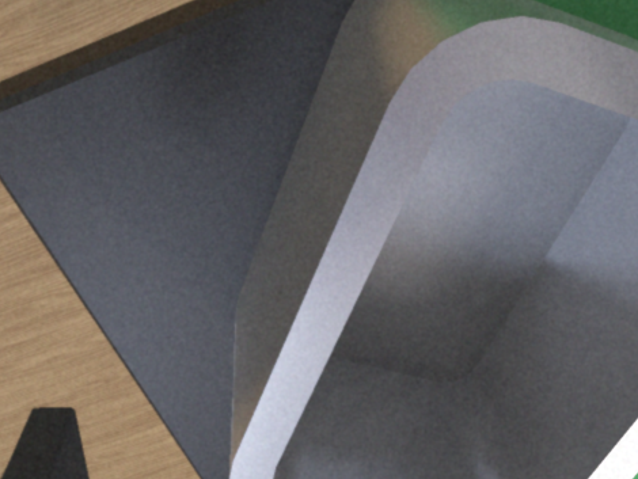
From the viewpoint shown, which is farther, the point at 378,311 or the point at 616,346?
the point at 378,311

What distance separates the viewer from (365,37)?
10.2cm

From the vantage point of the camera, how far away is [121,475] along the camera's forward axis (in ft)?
5.032

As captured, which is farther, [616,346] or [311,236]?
[616,346]

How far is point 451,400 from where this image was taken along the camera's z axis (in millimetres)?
161

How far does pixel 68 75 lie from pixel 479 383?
0.388ft

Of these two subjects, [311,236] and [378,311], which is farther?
[378,311]

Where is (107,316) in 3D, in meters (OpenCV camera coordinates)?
(-0.051, 0.019, 0.151)

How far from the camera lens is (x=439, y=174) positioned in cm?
13.6

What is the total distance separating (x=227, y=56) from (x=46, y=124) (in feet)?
0.130

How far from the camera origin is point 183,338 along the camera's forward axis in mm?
156

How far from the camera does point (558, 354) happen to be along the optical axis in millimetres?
137

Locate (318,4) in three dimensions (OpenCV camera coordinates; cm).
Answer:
(0.0, -4.4, 11.9)

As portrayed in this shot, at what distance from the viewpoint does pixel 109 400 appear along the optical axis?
141.1 cm

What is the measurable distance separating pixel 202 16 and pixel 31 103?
39 mm

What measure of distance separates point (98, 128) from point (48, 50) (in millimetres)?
1016

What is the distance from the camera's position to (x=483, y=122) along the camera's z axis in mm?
131

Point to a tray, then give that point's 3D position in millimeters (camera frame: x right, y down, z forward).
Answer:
(479, 278), at (37, 9, 151)
